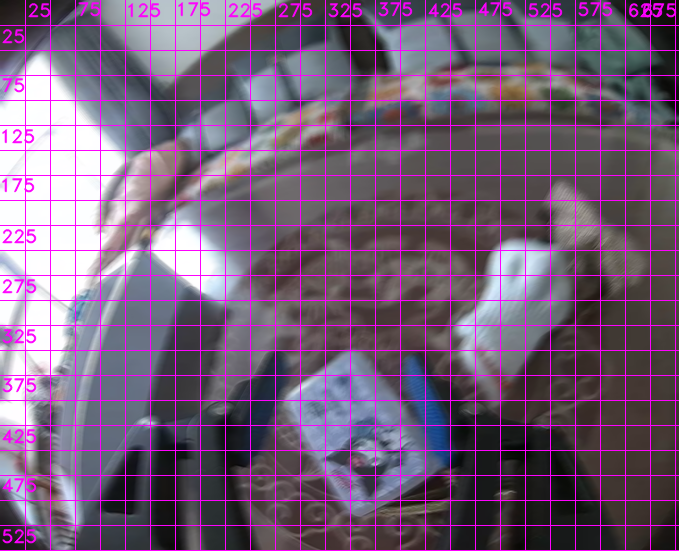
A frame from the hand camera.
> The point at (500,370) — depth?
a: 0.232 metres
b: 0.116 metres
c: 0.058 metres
b
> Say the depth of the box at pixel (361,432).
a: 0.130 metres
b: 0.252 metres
a
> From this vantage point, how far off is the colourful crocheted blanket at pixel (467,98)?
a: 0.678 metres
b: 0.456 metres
b
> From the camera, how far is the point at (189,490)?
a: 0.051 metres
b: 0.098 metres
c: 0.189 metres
c
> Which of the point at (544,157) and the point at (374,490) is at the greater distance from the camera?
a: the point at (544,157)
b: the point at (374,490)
a
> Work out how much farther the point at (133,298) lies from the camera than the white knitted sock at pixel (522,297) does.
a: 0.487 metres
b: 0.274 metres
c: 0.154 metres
c
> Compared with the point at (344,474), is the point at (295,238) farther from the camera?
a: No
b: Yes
b
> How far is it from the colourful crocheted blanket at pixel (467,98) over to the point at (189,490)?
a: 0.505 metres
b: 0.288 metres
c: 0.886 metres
c
